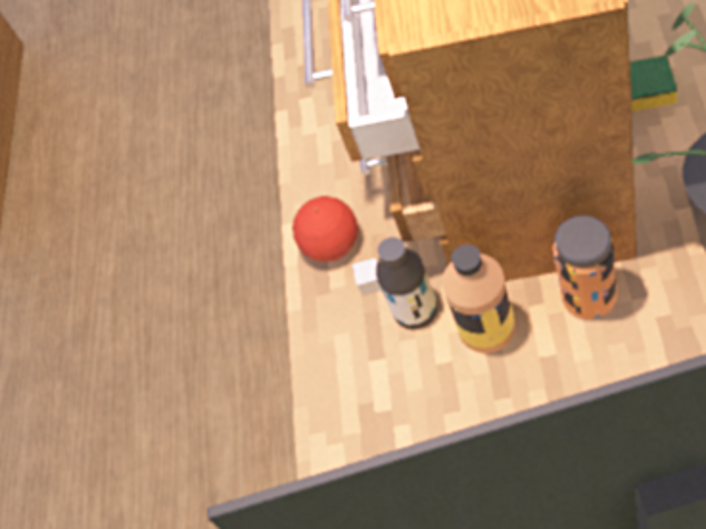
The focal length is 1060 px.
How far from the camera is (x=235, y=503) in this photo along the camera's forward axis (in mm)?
687

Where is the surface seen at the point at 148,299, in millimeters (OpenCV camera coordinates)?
(-460, 79, 2411)

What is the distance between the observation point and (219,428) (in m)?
2.21

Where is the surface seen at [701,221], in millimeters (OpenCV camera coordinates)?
(370, -46, 1115)

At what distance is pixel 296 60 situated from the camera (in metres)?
1.50

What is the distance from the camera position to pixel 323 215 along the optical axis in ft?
4.12

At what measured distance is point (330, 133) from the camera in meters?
1.42

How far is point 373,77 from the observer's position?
110.4cm

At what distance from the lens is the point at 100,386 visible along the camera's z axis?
2325mm

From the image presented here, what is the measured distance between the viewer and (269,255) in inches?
94.25
